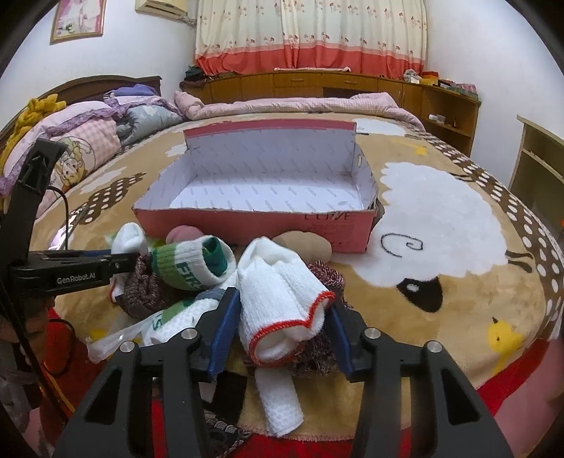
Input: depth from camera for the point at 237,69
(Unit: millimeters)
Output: 2051 mm.
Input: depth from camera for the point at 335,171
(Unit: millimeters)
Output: 323 mm.
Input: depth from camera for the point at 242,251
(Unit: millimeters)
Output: 219 mm.
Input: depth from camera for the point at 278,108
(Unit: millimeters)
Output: 1016 mm.
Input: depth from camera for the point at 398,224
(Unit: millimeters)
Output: 234 mm.
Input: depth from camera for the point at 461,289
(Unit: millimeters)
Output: 158 mm.
